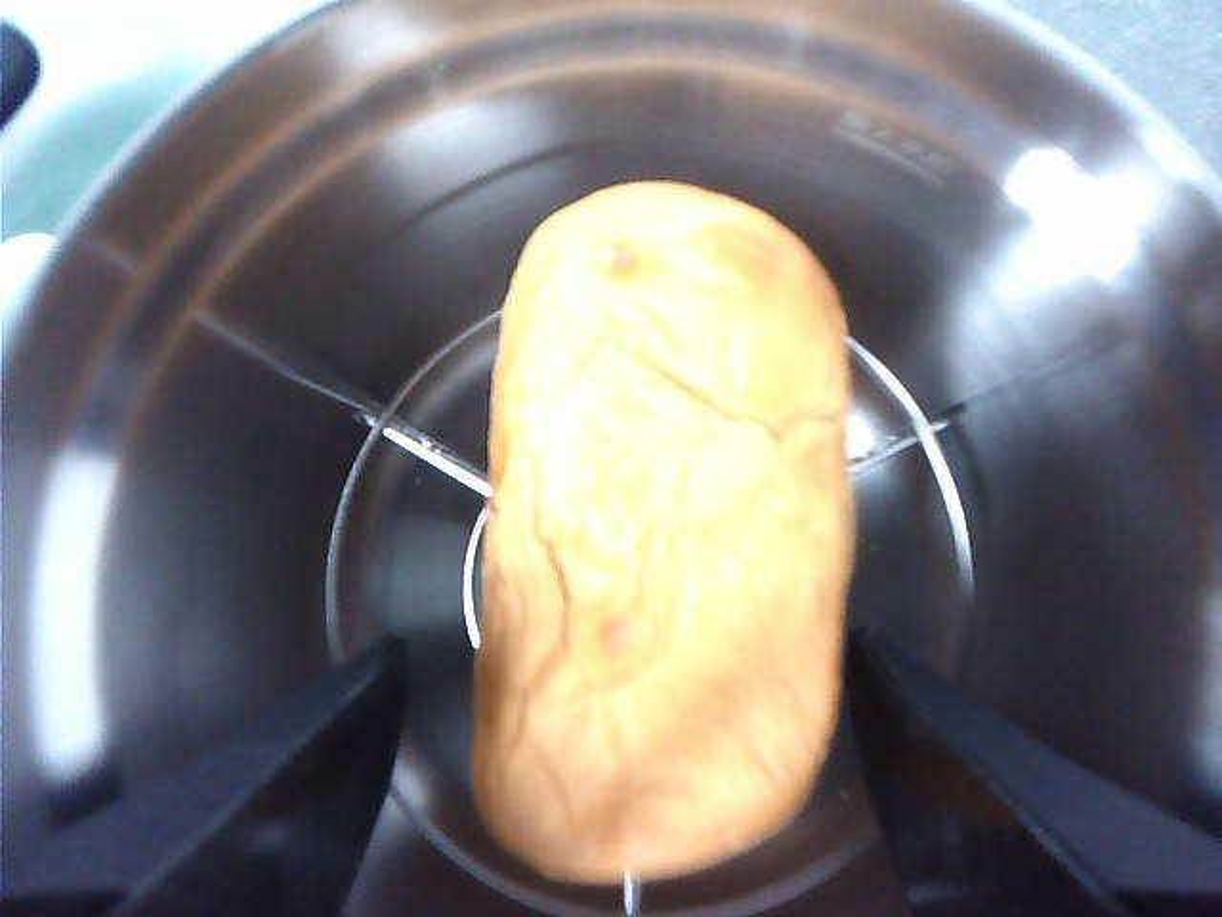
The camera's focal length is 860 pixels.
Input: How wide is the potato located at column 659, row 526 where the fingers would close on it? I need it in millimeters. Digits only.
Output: 45
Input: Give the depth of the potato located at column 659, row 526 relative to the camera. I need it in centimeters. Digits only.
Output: 10
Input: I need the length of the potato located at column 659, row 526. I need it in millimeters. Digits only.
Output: 84
